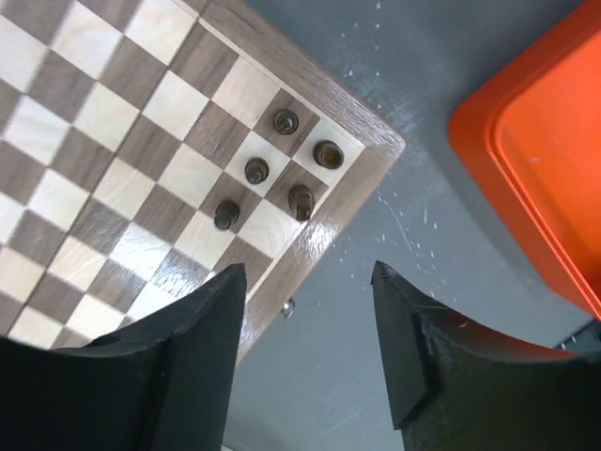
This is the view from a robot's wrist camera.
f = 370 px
Would the part of the orange tray at pixel (524, 133) survive a crop that discards the left half of the image? yes
Reading the photo left to right like a line of English text, do you come to the orange tray at pixel (524, 133) after or before the photo's centre? after
